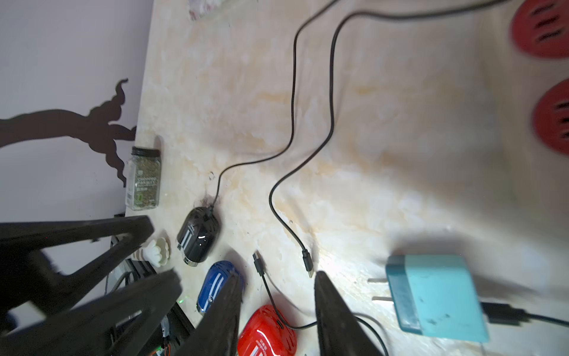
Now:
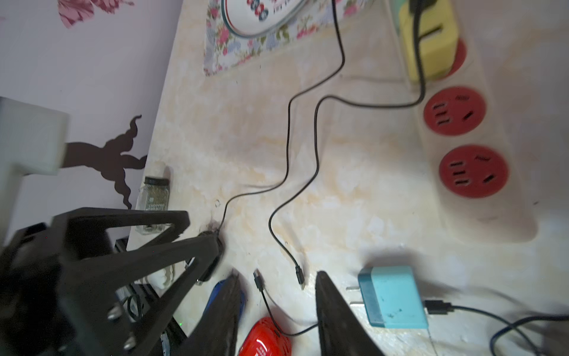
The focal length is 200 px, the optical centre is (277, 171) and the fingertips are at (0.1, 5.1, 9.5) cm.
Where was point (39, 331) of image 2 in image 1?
out of view
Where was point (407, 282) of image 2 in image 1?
[459, 279]
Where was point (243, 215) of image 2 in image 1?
[240, 189]
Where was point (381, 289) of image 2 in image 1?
[421, 287]
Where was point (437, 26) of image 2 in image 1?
out of view
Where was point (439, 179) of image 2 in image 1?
[531, 131]
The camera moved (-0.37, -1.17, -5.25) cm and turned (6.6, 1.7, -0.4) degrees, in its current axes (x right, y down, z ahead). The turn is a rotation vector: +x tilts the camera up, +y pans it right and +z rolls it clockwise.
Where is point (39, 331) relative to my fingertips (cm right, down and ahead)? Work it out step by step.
In image 1: out of view, so can't triangulate
Depth by eye ≈ 9.6 cm
Right of the camera ≈ -11.4 cm
Down from the camera ≈ 7.2 cm
From the fingertips = (right, down, depth) - fingertips = (-11.4, 7.2, 9.6) - (0.1, 5.1, 9.5) = (-11.5, 2.1, 0.1) cm
Is that point where the fingertips would close? no
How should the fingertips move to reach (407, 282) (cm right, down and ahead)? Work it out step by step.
In image 1: (459, 279)
Lens distortion: small
Without the rotation = (459, 279) rotated by (-6.6, -1.7, 0.4) degrees = (460, 309)
Parallax in x = 460 - 407 = 53 px
Pixels from centre = 460 - 277 = 183 px
Depth = (focal length × move right - pixels from centre × move ahead) / parallax = (200 × (-0.37) - 183 × (-5.25)) / 53 = (-74 - (-960.75)) / 53 = 886.75 / 53 = 16.7 cm
Right of the camera ≈ 10.9 cm
Down from the camera ≈ 8.7 cm
From the fingertips = (right, down, depth) - fingertips = (10.9, 8.7, 16.7) - (0.1, 5.1, 9.5) = (10.8, 3.6, 7.2) cm
Is that point where the fingertips would close? no
